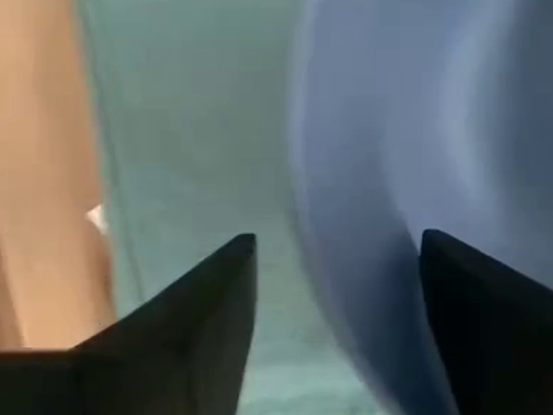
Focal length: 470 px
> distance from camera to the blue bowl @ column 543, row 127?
about 0.122 meters
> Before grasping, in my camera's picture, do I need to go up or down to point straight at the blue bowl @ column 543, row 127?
up
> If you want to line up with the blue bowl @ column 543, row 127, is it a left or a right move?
right
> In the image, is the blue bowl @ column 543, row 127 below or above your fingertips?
above
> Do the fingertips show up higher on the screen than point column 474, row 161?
no
